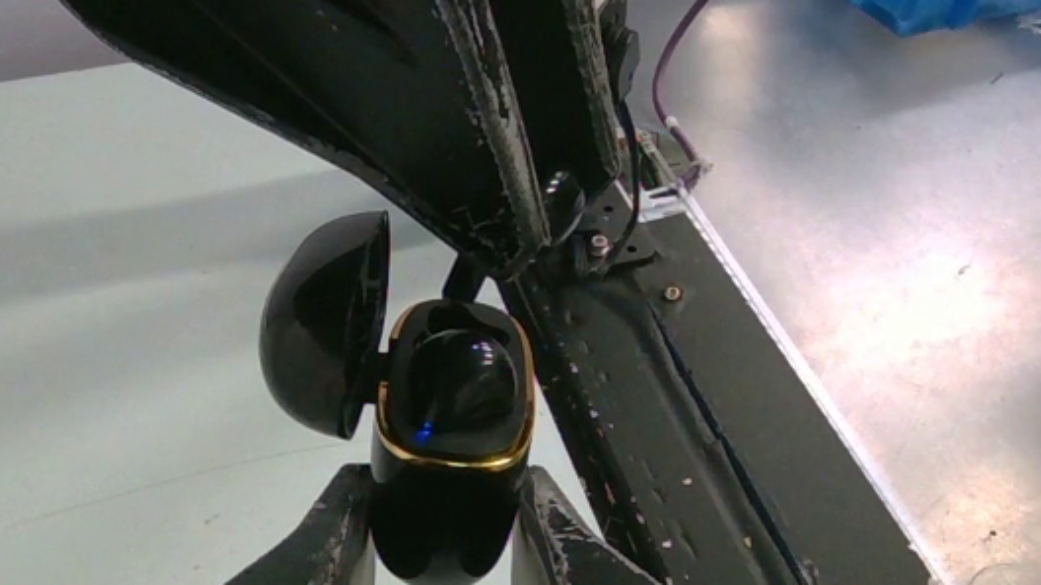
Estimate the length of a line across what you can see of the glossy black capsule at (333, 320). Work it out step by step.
Real size ≈ 1.6 cm
Edges: (264, 311), (381, 327)
Size in pixels = √((381 - 264)² + (327 - 311)²) = 118 px
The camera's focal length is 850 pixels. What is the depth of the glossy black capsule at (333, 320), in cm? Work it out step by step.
Depth = focal length × real size / size in pixels = 850 × 1.6 / 118 = 11.5 cm
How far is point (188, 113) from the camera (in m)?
0.651
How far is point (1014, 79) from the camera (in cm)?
65.9
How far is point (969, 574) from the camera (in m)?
0.394
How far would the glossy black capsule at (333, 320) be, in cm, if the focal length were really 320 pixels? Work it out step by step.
Depth = focal length × real size / size in pixels = 320 × 1.6 / 118 = 4.3 cm
